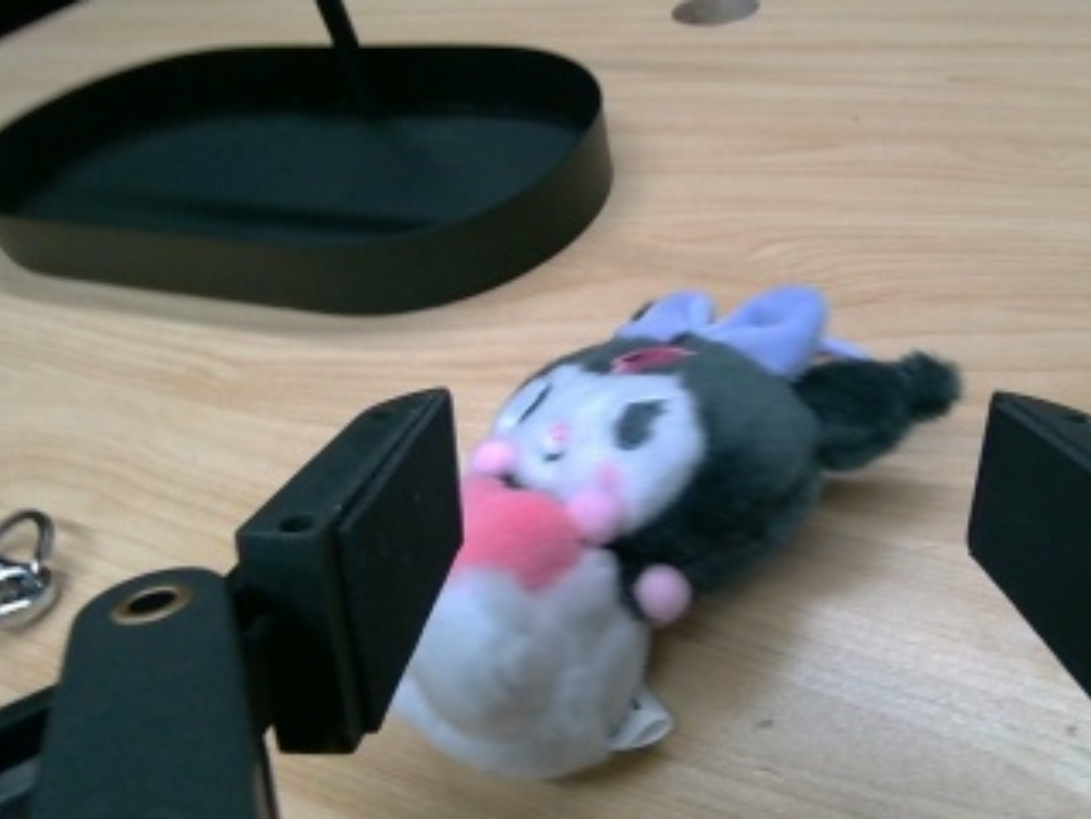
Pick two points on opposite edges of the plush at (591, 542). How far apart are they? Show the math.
Actual span ≈ 12.3 cm
Opposite edges: (414, 721), (824, 307)
Apparent span = √((824 − 414)² + (721 − 307)²) = 583 px
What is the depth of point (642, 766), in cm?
14.5
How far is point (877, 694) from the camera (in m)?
0.15
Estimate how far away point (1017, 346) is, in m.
0.21
